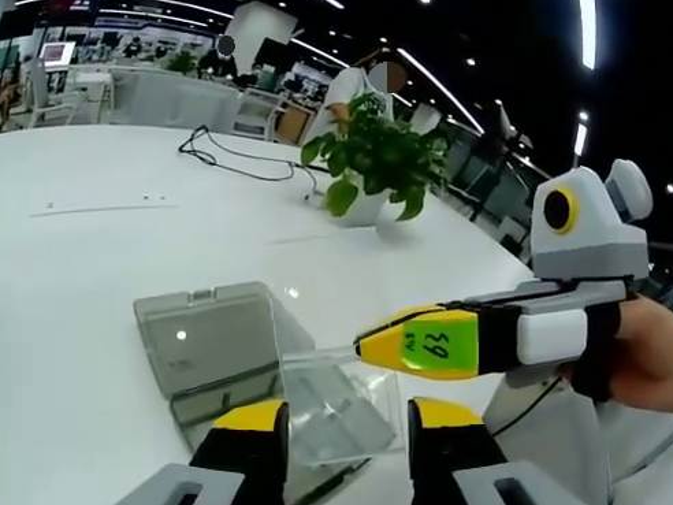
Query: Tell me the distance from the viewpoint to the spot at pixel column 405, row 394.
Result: roughly 31.8 centimetres
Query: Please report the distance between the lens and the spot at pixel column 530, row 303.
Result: roughly 9.9 centimetres
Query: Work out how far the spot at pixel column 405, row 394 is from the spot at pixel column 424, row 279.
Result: roughly 34.8 centimetres
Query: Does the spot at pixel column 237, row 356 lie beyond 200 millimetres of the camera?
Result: yes
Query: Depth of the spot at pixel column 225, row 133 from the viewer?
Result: roughly 110.6 centimetres
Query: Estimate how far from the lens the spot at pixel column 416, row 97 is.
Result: roughly 490.5 centimetres
